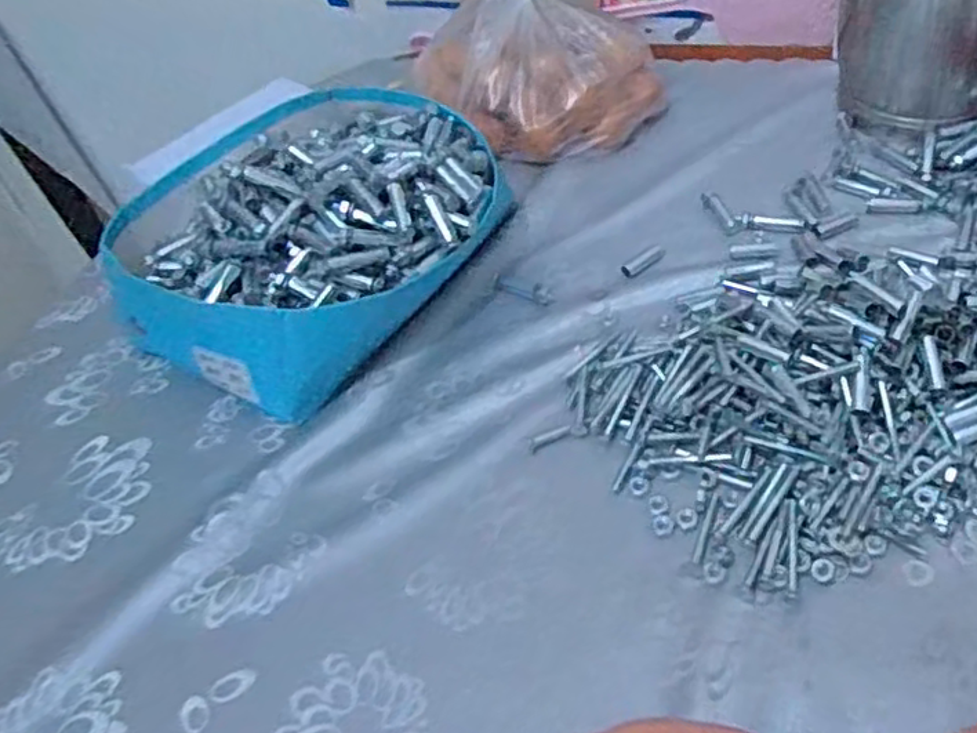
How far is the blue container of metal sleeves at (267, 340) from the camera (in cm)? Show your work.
Opposite edges: (427, 101), (166, 362)
Physical size: about 30.2 cm
Size in the image = sqrt((427 - 166)^2 + (362 - 101)^2) = 369 px
Focal length: about 830 px
Distance = focal length * physical size / size in the image = 830 * 30.2 / 369 = 67.9 cm
